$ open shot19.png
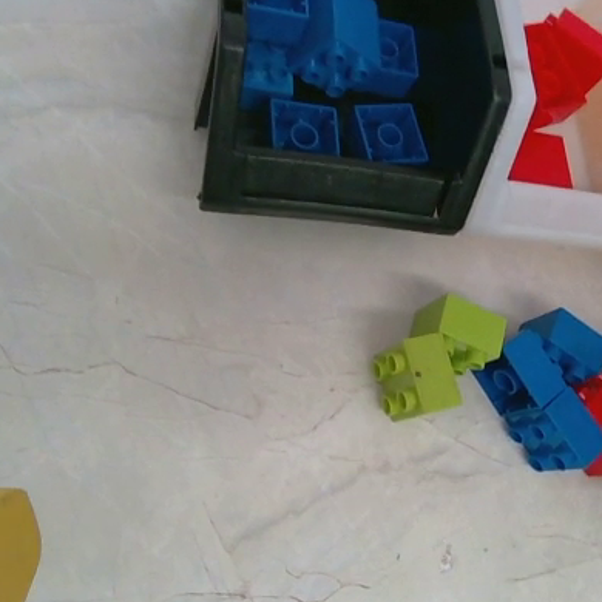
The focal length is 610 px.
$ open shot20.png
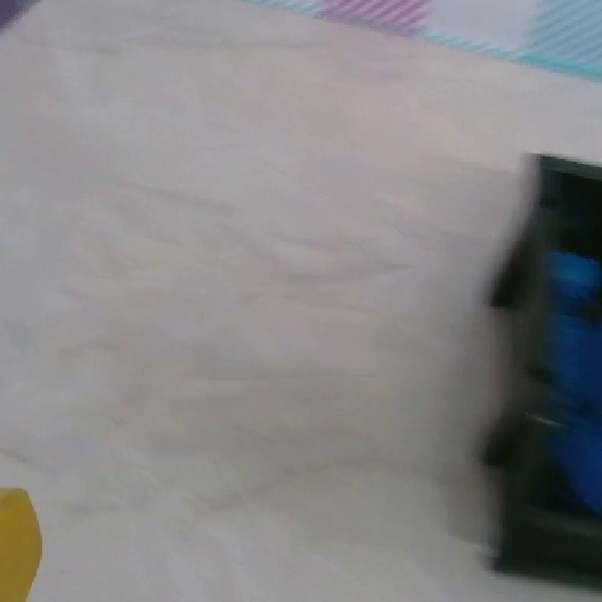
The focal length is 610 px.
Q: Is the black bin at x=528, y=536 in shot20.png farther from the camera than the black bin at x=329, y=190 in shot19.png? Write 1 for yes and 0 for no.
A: 0
